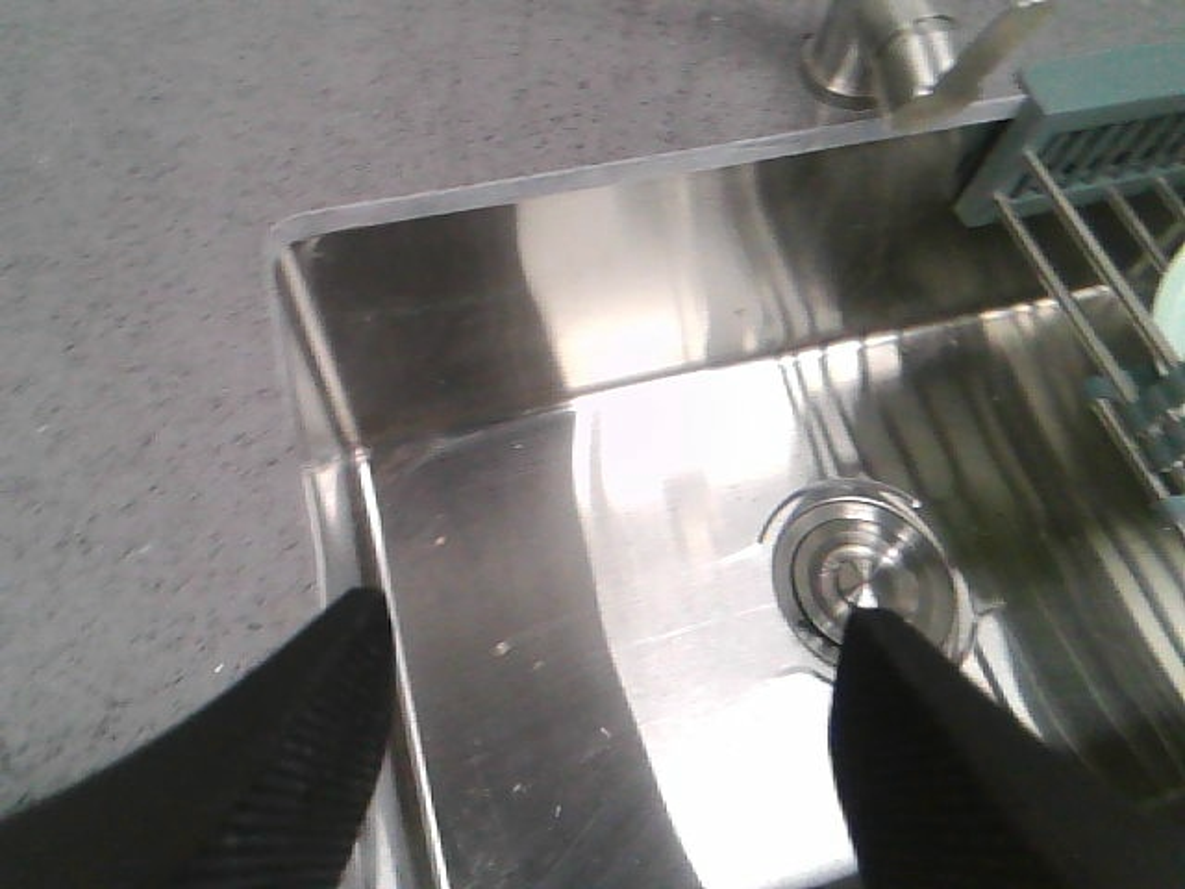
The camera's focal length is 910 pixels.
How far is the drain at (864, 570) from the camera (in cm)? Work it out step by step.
Actual span ≈ 11.0 cm
Edge pixels: (772, 574), (953, 568)
Span in pixels = √((953 − 772)² + (574 − 568)²) = 181 px
Depth = focal length × actual span / span in pixels = 910 × 11.0 / 181 = 55.3 cm
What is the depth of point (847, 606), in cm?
53.2
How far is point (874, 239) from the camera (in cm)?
52.4
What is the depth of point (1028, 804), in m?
0.076
